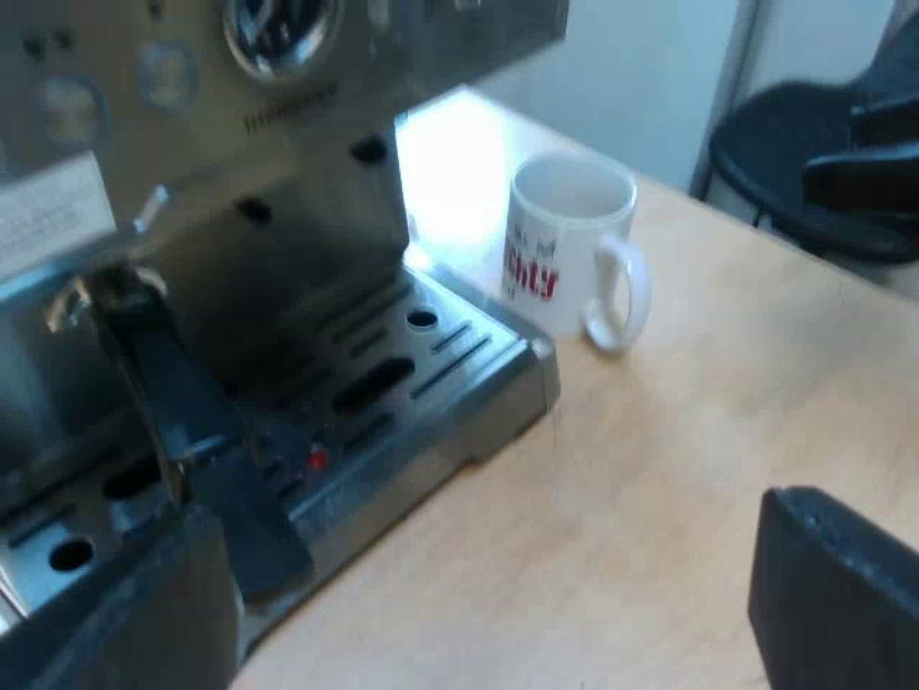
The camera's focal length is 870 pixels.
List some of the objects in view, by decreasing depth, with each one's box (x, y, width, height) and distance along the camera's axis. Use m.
white mug: [503, 152, 149, 202], 0.592 m
silver espresso machine: [0, 0, 567, 648], 0.449 m
black chair: [709, 16, 210, 247], 0.417 m
black portafilter: [89, 266, 224, 338], 0.252 m

